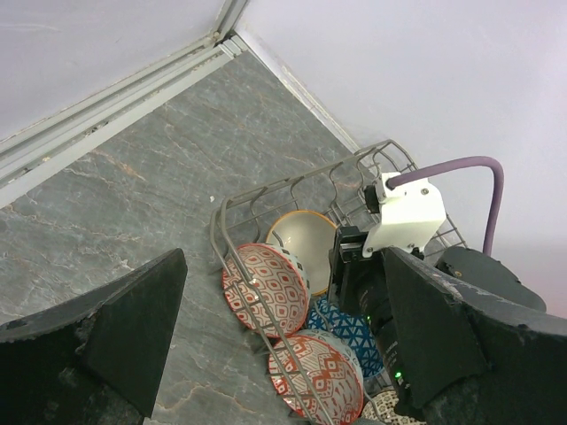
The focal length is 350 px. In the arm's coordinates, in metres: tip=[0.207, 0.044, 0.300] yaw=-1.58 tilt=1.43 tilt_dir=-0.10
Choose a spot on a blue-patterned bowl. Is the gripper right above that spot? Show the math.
Blue-patterned bowl: pixel (351, 328)
Going straight down, the gripper lands at: (130, 347)
Error right in the image ≈ 0.241 m
Error up in the image ≈ 0.032 m
Image right, in the arm's axes = (cos(yaw), sin(yaw)) = (cos(-1.58), sin(-1.58)) = (-0.009, -1.000)
Image up, in the arm's axes = (-sin(yaw), cos(yaw)) = (1.000, -0.009)
Move = error right × image right + error up × image up = 0.241 × (-0.009, -1.000) + 0.032 × (1.000, -0.009) = (0.030, -0.241) m
Goal = tip + move = (0.207, 0.044) + (0.030, -0.241) = (0.237, -0.197) m
Length of the move = √(0.030² + (-0.241)²) = 0.243 m
Lined up (within 0.02 m)? 0.243 ≥ 0.02, so no
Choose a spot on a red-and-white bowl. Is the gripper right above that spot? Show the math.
Red-and-white bowl: pixel (278, 274)
Going straight down, the gripper lands at: (130, 347)
Error right in the image ≈ 0.123 m
Error up in the image ≈ 0.075 m
Image right, in the arm's axes = (cos(yaw), sin(yaw)) = (cos(-1.58), sin(-1.58)) = (-0.009, -1.000)
Image up, in the arm's axes = (-sin(yaw), cos(yaw)) = (1.000, -0.009)
Move = error right × image right + error up × image up = 0.123 × (-0.009, -1.000) + 0.075 × (1.000, -0.009) = (0.074, -0.124) m
Goal = tip + move = (0.207, 0.044) + (0.074, -0.124) = (0.281, -0.080) m
Length of the move = √(0.074² + (-0.124)²) = 0.144 m
Lined up (within 0.02 m)? 0.144 ≥ 0.02, so no
